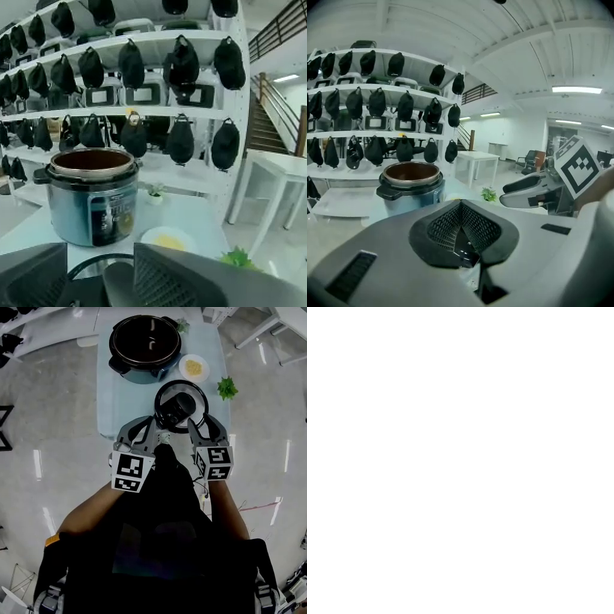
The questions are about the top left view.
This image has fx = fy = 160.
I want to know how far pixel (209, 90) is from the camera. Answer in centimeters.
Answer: Maybe 100.8 cm.
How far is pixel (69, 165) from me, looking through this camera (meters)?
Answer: Around 0.423 m.
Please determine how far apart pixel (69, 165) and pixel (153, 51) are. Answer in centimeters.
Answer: Roughly 95.8 cm.
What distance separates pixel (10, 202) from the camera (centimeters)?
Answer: It's 128.3 cm away.
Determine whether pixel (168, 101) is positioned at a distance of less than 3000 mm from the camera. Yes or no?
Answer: yes
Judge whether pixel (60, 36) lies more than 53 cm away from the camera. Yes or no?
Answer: yes
